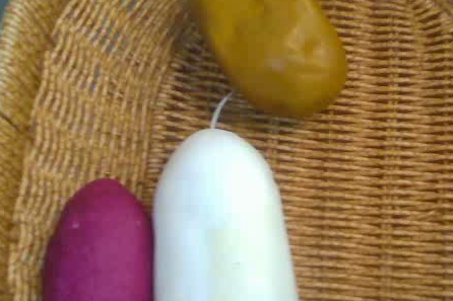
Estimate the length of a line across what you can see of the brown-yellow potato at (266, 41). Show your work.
Physical span ≈ 5.1 cm
Edges: (221, 65), (322, 12)
Span in the image = √((322 − 221)² + (65 − 12)²) = 114 px
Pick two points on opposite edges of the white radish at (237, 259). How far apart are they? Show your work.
Physical span ≈ 5.6 cm
Edges: (154, 270), (289, 253)
Span in the image = √((289 − 154)² + (270 − 253)²) = 136 px
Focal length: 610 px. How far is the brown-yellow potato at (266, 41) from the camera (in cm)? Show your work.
Depth = focal length × physical span / span in the image = 610 × 5.1 / 114 = 27.3 cm
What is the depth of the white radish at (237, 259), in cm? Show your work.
Depth = focal length × physical span / span in the image = 610 × 5.6 / 136 = 25.1 cm
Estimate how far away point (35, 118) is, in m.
0.251
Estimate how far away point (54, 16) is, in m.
0.262
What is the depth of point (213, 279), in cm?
24.3
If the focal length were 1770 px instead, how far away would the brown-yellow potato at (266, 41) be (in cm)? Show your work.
Depth = focal length × physical span / span in the image = 1770 × 5.1 / 114 = 79.2 cm
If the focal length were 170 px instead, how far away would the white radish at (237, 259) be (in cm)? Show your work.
Depth = focal length × physical span / span in the image = 170 × 5.6 / 136 = 7.0 cm
